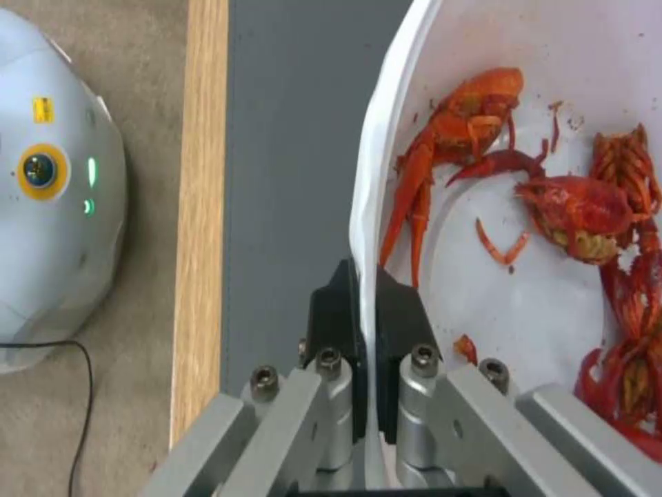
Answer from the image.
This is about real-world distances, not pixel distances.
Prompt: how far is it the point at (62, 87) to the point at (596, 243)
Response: roughly 89.0 centimeters

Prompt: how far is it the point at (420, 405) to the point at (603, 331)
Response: roughly 16.7 centimeters

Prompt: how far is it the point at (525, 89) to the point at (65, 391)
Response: roughly 107.8 centimeters

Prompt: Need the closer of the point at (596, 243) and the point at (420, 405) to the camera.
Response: the point at (420, 405)

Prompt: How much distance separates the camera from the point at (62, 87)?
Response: roughly 67.6 centimeters

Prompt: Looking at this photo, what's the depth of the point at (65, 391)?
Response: roughly 83.8 centimeters

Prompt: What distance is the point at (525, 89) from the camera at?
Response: roughly 17.4 centimeters

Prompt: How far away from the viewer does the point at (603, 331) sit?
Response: roughly 18.8 centimeters

